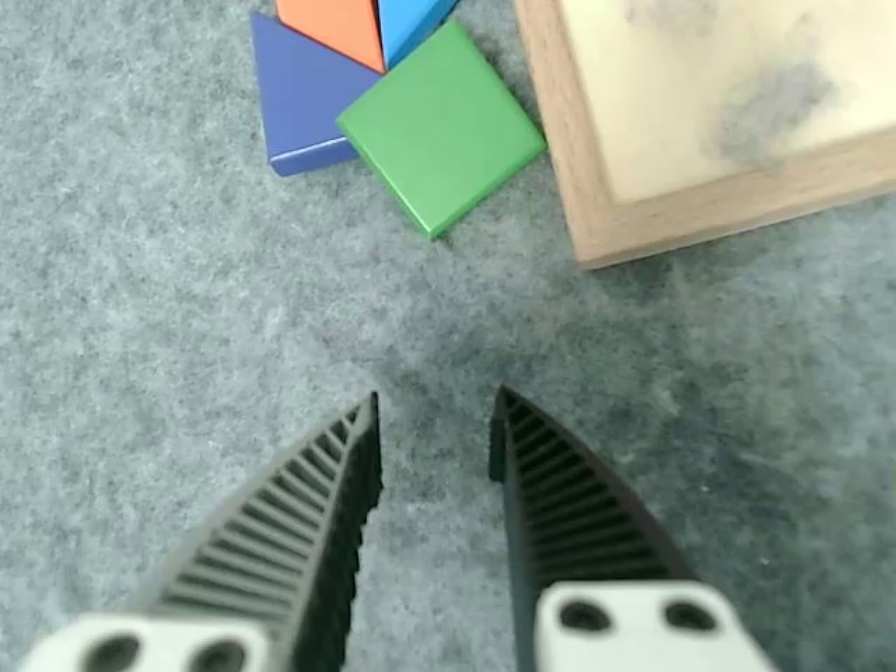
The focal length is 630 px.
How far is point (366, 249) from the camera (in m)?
0.155
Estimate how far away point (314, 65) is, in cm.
16.2
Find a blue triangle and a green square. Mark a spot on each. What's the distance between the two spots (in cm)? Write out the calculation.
Blue triangle: at (310, 83), depth ~ 16.0 cm
Green square: at (440, 126), depth ~ 14.3 cm
Difference in the image plane ~ 3.7 cm
Depth difference = 16.0 - 14.3 = 1.7 cm
Total distance = sqrt(difference in the image plane**2 + depth difference**2) = sqrt(3.7**2 + 1.7**2) = 4.1 cm
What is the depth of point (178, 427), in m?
0.163
